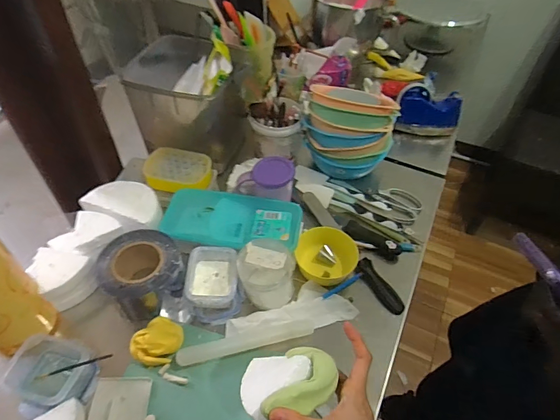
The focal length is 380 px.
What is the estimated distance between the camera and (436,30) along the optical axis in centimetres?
127.0

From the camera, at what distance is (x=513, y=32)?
1.584 meters

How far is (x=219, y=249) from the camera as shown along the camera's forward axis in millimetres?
680

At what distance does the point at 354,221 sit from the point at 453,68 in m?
0.813

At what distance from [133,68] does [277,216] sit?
45.5 cm

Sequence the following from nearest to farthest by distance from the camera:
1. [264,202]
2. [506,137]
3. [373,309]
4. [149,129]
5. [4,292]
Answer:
[4,292]
[373,309]
[264,202]
[149,129]
[506,137]

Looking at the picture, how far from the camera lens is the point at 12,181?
173.7 cm

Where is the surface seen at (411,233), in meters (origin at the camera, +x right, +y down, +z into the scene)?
(0.266, 0.048, 0.779)

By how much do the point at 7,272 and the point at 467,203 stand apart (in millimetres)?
1750

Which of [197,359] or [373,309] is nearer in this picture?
[197,359]

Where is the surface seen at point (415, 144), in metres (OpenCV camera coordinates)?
(0.354, -0.171, 1.010)

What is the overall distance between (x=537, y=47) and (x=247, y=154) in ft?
4.318

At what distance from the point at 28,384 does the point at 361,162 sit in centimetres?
70.7

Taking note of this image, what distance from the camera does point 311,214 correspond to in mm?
813

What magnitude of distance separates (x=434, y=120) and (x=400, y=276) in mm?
438

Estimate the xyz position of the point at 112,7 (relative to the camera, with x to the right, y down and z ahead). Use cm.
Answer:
(-92.8, -112.3, 213.2)

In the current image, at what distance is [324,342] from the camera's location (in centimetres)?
61.9

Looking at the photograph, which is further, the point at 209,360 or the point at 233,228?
the point at 233,228

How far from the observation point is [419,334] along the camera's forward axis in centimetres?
141.0

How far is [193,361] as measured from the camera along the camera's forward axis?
59.7 centimetres

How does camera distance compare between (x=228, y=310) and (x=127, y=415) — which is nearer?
(x=127, y=415)

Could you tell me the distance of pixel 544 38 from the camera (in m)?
1.495

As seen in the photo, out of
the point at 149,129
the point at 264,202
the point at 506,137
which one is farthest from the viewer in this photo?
the point at 506,137
